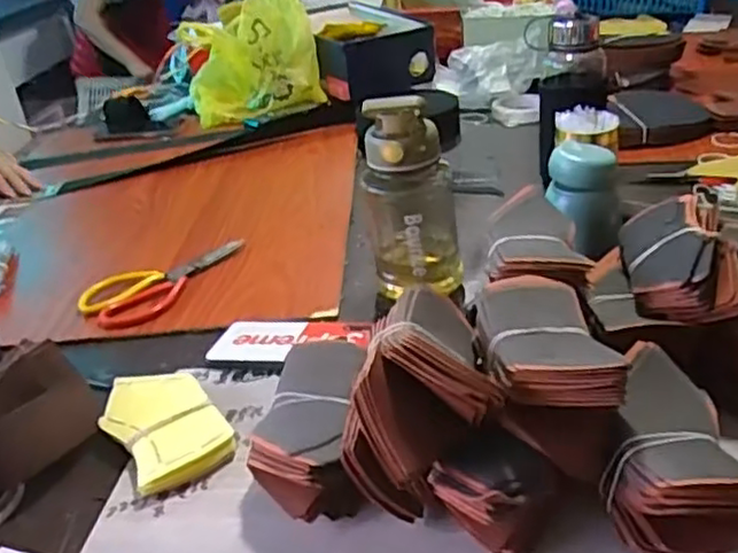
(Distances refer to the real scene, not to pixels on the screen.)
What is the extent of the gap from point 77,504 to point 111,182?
79.4 centimetres

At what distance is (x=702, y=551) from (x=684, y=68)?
130.2cm

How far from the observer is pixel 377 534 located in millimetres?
504

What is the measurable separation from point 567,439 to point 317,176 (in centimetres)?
77.6

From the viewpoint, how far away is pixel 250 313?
80.0cm

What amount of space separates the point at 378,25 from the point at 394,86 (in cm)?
21.1

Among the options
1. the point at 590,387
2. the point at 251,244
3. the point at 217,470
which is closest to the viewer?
the point at 590,387

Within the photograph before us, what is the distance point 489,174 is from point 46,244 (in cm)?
62.6

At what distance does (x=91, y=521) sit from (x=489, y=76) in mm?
1082

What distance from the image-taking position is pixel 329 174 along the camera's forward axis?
115.1cm

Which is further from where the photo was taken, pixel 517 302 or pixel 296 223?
pixel 296 223

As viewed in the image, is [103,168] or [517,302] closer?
[517,302]

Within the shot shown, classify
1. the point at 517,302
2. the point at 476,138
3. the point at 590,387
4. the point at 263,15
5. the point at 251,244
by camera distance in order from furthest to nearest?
the point at 263,15 → the point at 476,138 → the point at 251,244 → the point at 517,302 → the point at 590,387

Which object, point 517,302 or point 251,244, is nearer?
point 517,302

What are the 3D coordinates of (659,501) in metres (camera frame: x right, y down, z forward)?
(0.171, 0.133, 0.432)

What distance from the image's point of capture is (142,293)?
85.8cm

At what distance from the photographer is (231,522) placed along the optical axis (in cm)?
53.3

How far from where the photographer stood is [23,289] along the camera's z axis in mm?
928

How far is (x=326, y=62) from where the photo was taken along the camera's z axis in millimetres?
1470

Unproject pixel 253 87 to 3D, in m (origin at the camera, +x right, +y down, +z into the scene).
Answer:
(-0.230, -0.376, 1.505)

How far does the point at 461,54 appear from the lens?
4.786 ft

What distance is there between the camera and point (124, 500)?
22.56 inches

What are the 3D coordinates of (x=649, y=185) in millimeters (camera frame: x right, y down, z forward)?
(379, -124, 990)
